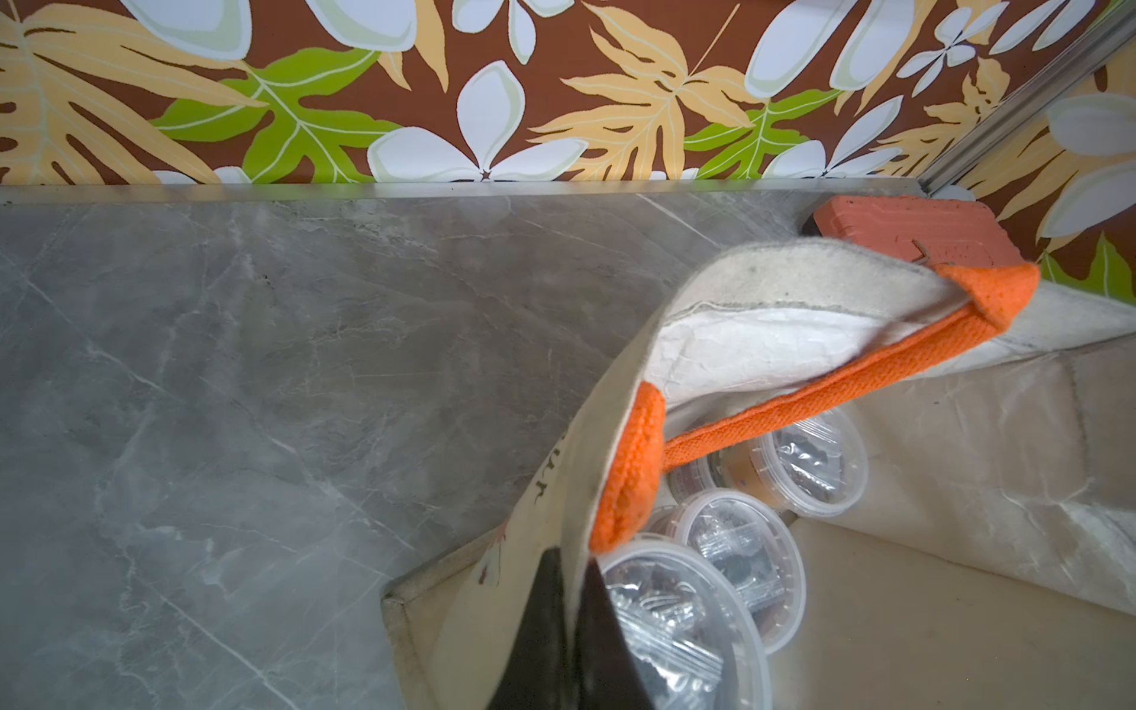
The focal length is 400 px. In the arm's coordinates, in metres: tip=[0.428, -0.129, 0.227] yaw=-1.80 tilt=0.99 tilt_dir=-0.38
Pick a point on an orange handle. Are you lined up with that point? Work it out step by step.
Orange handle: at (634, 468)
Where the gripper would land, going straight down: (495, 581)
Offset right in the image ≈ 0.008 m
Offset up in the image ≈ 0.018 m
Image right, in the arm's axes = (cos(yaw), sin(yaw)) = (cos(-1.80), sin(-1.80)) = (-0.227, -0.974)
Image up, in the arm's axes = (-sin(yaw), cos(yaw)) = (0.974, -0.227)
Move = offset right · image right + offset up · image up = 0.008 · (-0.227, -0.974) + 0.018 · (0.974, -0.227) = (0.016, -0.012) m
Target = tip + move = (0.428, -0.129) + (0.016, -0.012) = (0.444, -0.141) m
Length of the move = √(0.016² + (-0.012)²) = 0.02000 m
Lined up (within 0.02 m)? 0.02000 ≥ 0.02, so no
